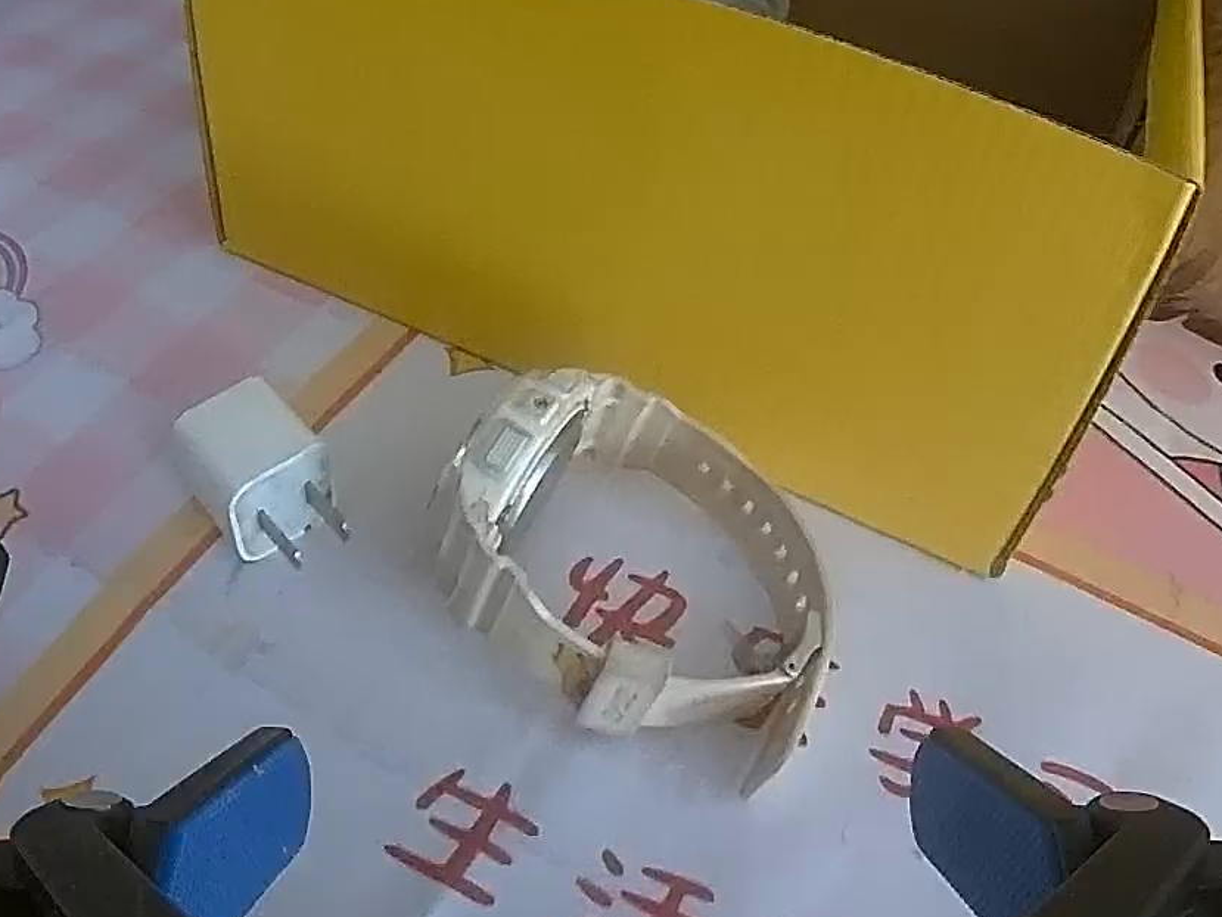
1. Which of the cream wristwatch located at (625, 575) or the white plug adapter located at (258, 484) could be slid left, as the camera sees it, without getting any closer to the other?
the white plug adapter
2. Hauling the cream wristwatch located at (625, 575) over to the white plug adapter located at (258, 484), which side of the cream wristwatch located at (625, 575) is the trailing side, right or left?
right
